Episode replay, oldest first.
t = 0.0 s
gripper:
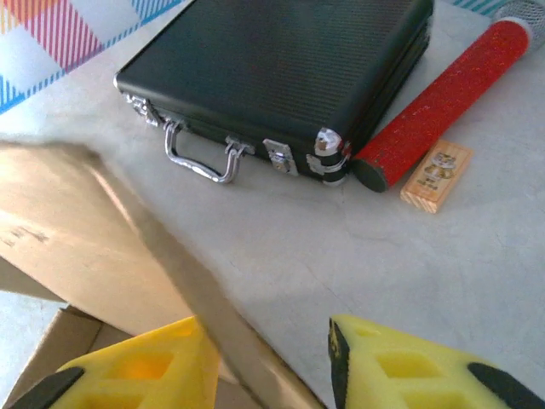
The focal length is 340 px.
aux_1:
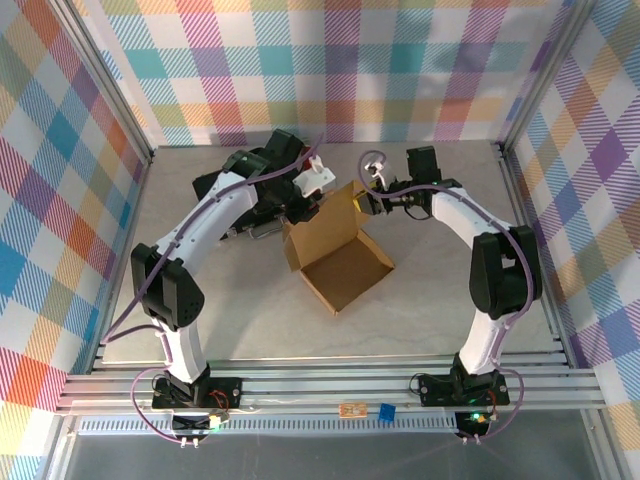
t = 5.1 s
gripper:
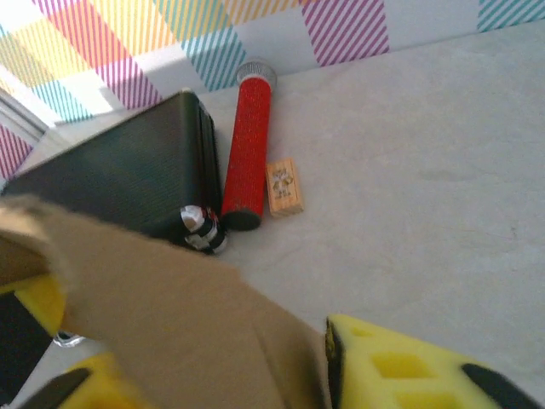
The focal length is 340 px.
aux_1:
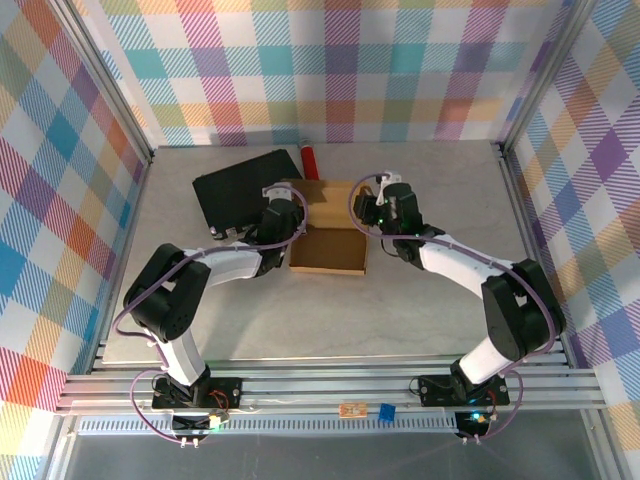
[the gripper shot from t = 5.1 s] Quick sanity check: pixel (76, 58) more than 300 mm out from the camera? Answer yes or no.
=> Yes.
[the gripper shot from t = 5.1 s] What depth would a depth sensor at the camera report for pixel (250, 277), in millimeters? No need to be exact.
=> 297
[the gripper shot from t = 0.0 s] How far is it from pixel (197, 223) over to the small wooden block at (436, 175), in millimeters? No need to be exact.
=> 213
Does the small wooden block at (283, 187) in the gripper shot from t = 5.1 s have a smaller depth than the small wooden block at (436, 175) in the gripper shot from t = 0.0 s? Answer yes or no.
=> No.
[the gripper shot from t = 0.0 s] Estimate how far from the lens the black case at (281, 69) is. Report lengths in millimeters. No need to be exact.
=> 304
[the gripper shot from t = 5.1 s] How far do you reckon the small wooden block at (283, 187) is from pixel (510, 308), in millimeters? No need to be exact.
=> 194
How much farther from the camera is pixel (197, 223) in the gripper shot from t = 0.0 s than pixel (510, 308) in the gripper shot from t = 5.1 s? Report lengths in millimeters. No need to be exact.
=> 113
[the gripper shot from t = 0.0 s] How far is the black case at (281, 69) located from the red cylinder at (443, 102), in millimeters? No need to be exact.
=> 141
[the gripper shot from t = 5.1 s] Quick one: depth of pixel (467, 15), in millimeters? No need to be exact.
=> 341
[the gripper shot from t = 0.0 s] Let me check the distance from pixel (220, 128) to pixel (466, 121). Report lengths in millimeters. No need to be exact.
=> 225
